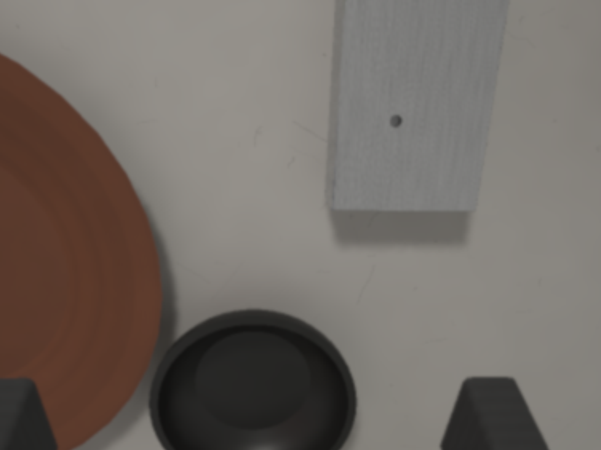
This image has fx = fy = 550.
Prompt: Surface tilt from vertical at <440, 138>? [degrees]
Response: 90°

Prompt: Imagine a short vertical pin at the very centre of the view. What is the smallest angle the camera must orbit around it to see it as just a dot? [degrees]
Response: 18°

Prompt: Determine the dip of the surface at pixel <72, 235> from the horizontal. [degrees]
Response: 17°

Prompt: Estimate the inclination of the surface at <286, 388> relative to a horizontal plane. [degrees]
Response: 0°

